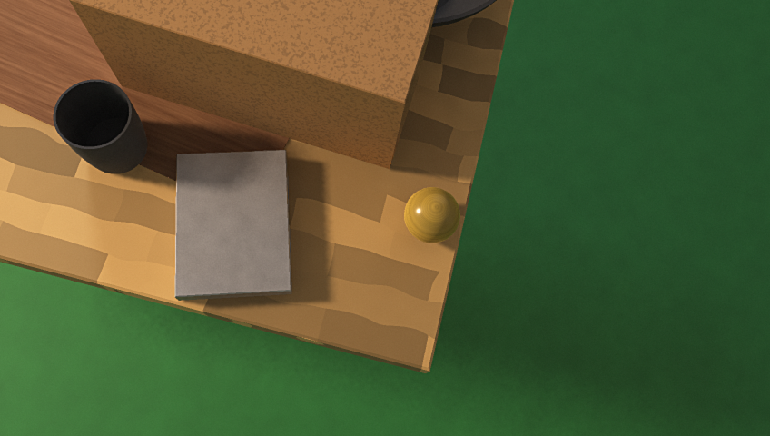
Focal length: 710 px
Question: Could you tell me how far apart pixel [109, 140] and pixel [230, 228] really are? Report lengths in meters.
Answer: Approximately 0.123 metres

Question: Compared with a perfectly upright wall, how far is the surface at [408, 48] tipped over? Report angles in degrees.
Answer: Approximately 90 degrees

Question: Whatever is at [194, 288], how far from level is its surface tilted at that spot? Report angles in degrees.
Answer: Approximately 0 degrees

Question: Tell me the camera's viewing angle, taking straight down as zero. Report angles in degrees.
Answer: Approximately 17 degrees

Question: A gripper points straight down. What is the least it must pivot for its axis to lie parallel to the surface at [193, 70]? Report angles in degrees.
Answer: Approximately 0 degrees

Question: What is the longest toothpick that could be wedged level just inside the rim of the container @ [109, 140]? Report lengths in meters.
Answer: Approximately 0.050 metres

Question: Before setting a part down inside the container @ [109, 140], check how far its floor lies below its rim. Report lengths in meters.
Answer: Approximately 0.056 metres

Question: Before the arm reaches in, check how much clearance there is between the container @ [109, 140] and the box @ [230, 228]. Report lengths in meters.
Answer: Approximately 0.025 metres

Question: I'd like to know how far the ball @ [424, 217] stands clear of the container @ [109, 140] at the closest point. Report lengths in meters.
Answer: Approximately 0.205 metres

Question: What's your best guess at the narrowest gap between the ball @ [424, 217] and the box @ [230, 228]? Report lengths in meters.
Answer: Approximately 0.088 metres

